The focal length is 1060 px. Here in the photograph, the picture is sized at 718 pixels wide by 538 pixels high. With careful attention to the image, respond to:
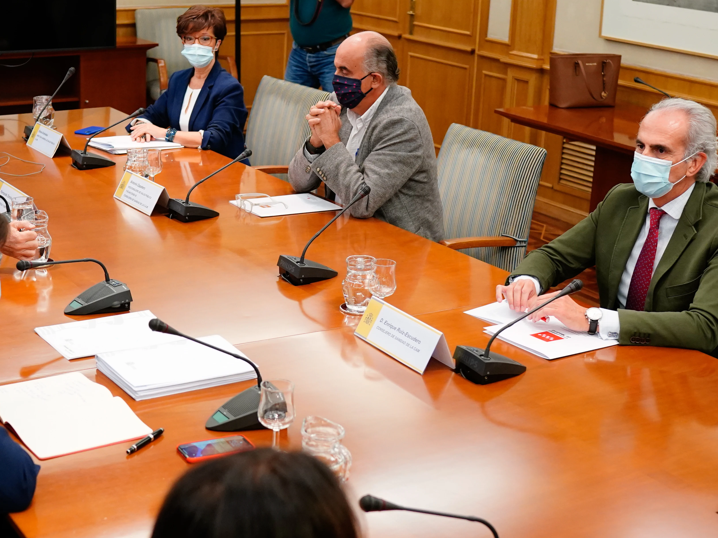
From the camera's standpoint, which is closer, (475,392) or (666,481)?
(666,481)

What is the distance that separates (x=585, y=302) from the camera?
480 cm

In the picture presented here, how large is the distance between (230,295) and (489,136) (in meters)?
1.43

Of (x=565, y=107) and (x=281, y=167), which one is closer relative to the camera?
(x=281, y=167)

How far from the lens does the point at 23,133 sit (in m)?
4.54

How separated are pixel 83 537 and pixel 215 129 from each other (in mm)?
2977

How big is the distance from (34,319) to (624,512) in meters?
1.42

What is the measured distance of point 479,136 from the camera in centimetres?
378

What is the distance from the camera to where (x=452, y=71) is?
22.0ft

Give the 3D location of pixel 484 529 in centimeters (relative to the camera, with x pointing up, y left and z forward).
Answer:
(-41, -20, 168)

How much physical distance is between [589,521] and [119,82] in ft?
19.5

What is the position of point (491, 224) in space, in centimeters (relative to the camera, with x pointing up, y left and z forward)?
(15, -45, 368)

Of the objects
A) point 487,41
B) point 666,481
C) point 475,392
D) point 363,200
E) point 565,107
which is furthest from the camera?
point 487,41

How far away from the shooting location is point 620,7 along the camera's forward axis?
18.3ft

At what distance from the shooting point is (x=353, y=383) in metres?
2.19

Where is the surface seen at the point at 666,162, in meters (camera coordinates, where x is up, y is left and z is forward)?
(0.26, -0.76, 2.68)

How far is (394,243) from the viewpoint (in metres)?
3.21

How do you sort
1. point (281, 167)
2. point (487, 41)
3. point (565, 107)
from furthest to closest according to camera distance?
1. point (487, 41)
2. point (565, 107)
3. point (281, 167)

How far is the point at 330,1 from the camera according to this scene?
19.7 ft

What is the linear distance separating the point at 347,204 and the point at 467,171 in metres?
0.54

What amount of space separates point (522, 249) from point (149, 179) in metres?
1.30

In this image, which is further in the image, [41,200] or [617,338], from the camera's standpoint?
[41,200]

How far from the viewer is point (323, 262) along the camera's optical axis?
2959 mm
